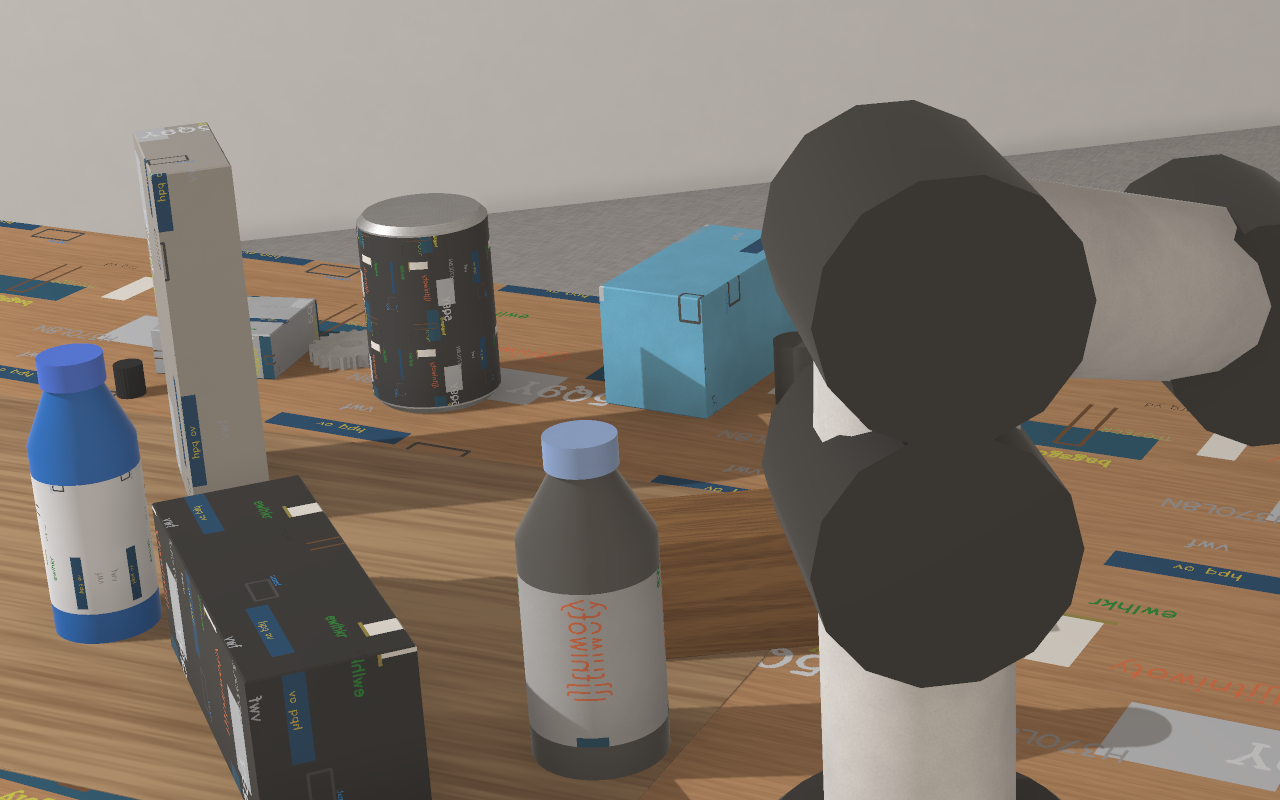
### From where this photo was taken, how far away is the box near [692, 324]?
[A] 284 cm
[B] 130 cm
[B]

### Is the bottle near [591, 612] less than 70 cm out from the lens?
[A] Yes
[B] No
[B]

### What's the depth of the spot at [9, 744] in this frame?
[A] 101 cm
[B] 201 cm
[A]

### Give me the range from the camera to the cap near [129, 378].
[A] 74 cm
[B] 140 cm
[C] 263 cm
[B]

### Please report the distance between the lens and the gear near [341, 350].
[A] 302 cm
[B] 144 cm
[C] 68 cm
[B]

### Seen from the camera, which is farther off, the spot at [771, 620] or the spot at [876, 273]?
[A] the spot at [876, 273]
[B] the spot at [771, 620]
[B]

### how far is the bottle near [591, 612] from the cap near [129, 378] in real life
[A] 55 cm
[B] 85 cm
[A]

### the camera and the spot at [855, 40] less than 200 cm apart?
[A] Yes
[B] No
[B]

